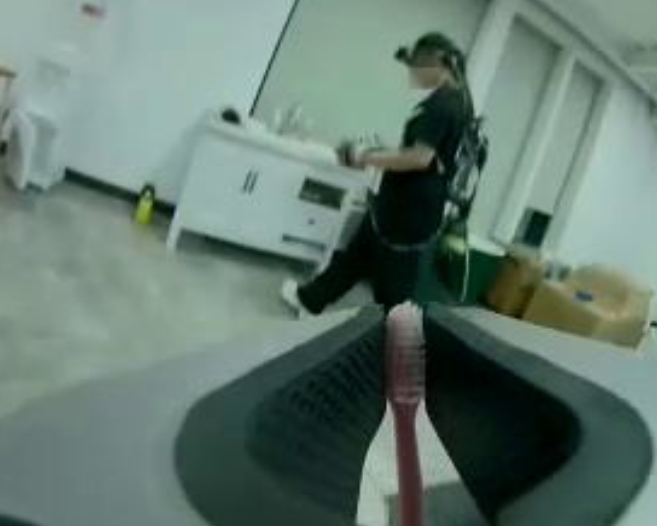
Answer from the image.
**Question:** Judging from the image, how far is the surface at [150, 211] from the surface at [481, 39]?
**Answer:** about 9.6 ft

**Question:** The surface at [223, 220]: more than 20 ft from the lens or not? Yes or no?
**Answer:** no

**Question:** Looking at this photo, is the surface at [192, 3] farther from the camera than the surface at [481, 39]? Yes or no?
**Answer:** no

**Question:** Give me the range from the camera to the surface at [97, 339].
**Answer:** about 4.5 ft

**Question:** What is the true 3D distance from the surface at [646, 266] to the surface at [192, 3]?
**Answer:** about 19.0 ft

